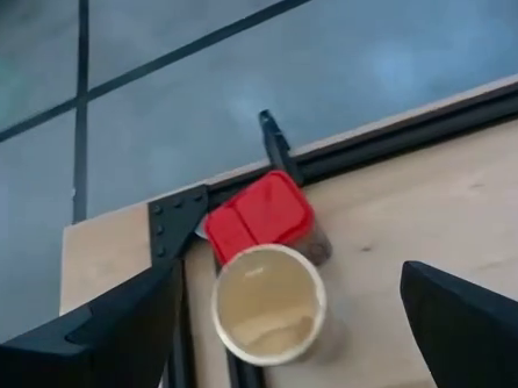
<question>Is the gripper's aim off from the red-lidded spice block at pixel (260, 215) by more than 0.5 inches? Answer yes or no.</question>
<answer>Yes</answer>
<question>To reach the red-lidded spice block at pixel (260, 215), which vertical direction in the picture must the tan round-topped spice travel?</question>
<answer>up</answer>
